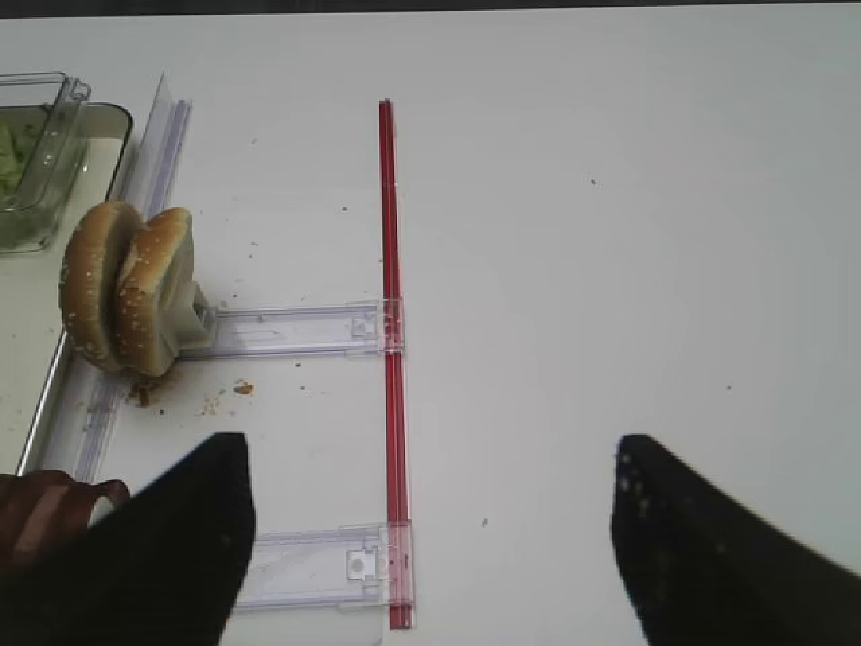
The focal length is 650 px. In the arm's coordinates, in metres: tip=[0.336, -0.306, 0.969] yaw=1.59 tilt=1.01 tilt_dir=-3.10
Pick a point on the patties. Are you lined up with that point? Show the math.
Patties: at (41, 505)
Where the gripper would land if lowered vertically: below the picture
Error right in the picture ~ -0.153 m
Error up in the picture ~ 0.043 m
Picture right, in the arm's axes = (cos(yaw), sin(yaw)) = (cos(1.59), sin(1.59)) = (-0.019, 1.000)
Picture up, in the arm's axes = (-sin(yaw), cos(yaw)) = (-1.000, -0.019)
Move = error right * picture right + error up * picture up = -0.153 * (-0.019, 1.000) + 0.043 * (-1.000, -0.019) = (-0.040, -0.154) m
New position = tip + move = (0.336, -0.306) + (-0.040, -0.154) = (0.296, -0.460) m
Length of the move = sqrt((-0.040)**2 + (-0.154)**2) = 0.159 m
Lined up (within 0.02 m)? 0.159 >= 0.02, so no
